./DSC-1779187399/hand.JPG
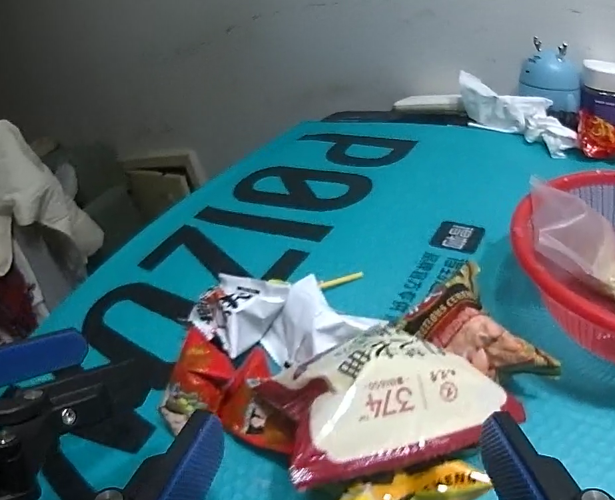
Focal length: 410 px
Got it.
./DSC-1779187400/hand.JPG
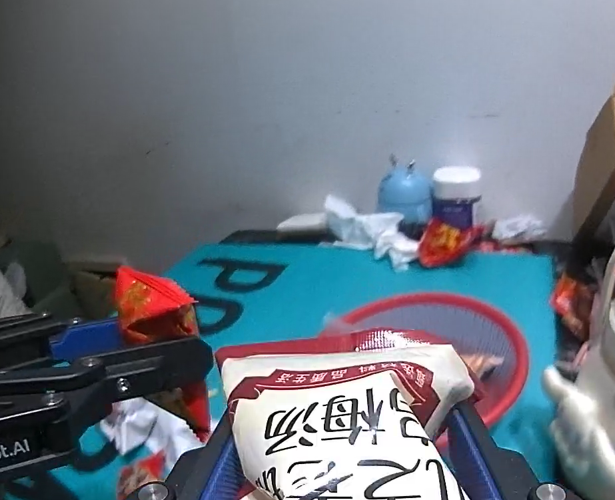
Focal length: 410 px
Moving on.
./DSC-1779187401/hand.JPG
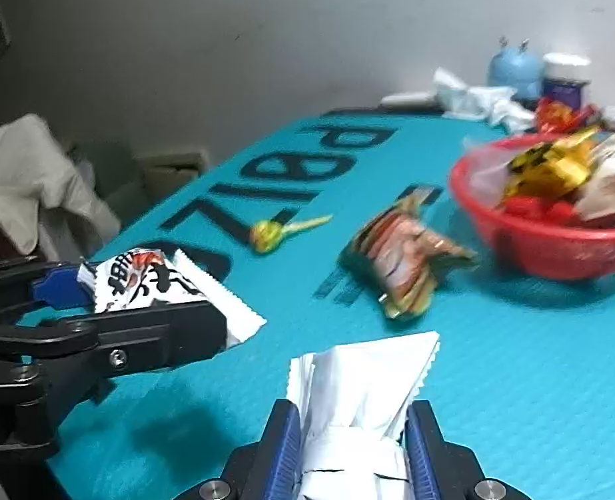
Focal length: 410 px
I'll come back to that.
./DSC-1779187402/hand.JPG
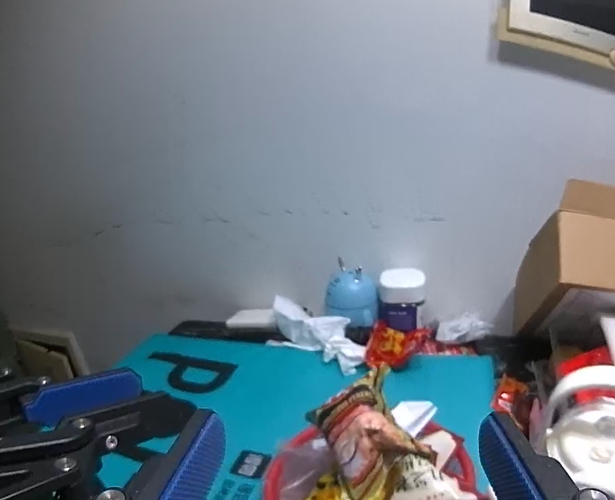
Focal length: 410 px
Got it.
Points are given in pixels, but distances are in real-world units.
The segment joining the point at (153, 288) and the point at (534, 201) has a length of 72.0 centimetres.
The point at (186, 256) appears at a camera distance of 75.8 centimetres.
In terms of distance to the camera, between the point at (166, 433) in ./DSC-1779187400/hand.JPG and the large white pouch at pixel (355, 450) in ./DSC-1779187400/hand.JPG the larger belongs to the point at (166, 433) in ./DSC-1779187400/hand.JPG.
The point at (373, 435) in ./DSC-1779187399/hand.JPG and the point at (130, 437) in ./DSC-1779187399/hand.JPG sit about 18.0 centimetres from each other.
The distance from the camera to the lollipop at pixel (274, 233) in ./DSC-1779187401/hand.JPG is 36.2 centimetres.
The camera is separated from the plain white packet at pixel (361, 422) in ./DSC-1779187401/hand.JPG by 9.8 centimetres.
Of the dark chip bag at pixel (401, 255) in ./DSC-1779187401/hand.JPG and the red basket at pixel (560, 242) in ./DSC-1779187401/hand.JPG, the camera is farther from the dark chip bag.
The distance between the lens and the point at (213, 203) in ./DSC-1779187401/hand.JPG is 49.7 centimetres.
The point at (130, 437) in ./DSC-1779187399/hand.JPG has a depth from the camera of 23.0 centimetres.
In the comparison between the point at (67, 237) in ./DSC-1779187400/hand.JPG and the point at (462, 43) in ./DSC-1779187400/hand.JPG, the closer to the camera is the point at (462, 43) in ./DSC-1779187400/hand.JPG.
